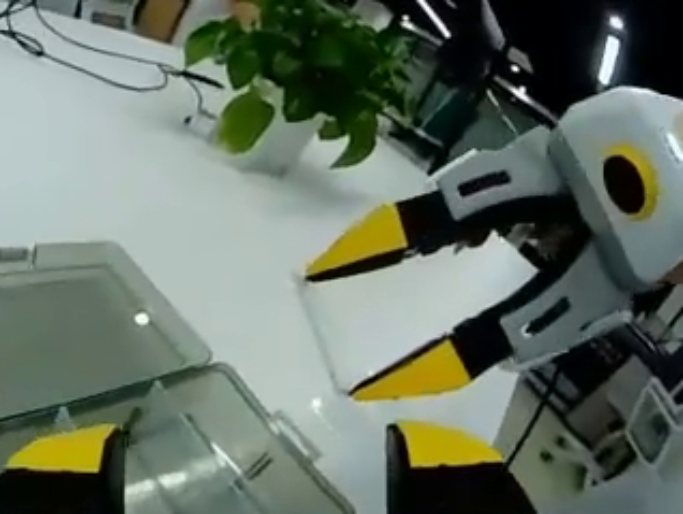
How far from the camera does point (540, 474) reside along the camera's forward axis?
2.070 m

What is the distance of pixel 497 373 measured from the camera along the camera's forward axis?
605 mm

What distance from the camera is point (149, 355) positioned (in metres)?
0.234

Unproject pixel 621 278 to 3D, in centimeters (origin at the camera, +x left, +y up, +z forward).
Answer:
(-12.4, -1.1, 17.1)

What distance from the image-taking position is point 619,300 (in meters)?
0.175

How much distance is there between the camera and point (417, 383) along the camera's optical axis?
0.581 ft

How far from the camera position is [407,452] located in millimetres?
98

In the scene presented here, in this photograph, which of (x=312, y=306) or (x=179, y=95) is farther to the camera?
(x=179, y=95)

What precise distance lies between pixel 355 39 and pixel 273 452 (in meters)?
0.546

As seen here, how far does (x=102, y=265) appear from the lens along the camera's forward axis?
26.9 cm

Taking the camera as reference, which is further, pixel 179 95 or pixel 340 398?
pixel 179 95

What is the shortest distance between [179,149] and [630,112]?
1.784 feet

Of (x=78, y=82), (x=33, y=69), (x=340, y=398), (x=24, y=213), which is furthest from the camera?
(x=78, y=82)

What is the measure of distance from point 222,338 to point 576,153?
269mm

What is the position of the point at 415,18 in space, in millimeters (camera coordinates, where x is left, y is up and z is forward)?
(-1092, 3064, 5318)

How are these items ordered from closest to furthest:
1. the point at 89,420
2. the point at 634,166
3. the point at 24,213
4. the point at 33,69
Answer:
1. the point at 634,166
2. the point at 89,420
3. the point at 24,213
4. the point at 33,69

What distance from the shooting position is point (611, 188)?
15.4cm

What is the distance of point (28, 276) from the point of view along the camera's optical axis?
21.9 centimetres

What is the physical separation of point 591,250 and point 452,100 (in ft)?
6.313

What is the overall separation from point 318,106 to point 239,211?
0.703 feet

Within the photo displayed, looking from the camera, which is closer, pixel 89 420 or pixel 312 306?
pixel 89 420

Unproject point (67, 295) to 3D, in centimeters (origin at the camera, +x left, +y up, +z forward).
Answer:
(15.9, -2.5, 23.0)

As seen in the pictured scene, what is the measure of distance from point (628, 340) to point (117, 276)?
120.05 inches
